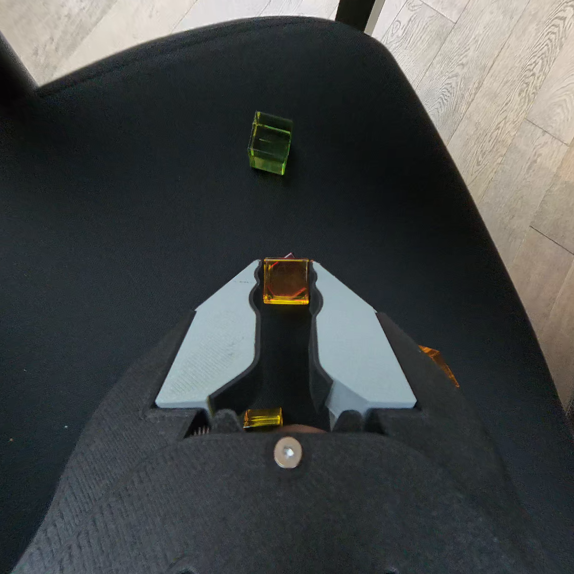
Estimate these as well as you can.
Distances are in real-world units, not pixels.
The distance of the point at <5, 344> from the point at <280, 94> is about 264 millimeters.
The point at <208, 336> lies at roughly 83 millimeters from the camera.
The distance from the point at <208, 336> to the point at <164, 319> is 106 millimeters.
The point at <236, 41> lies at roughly 174 millimeters from the camera.
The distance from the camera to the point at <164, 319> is 170 millimeters.
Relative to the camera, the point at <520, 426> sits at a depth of 178 millimeters.
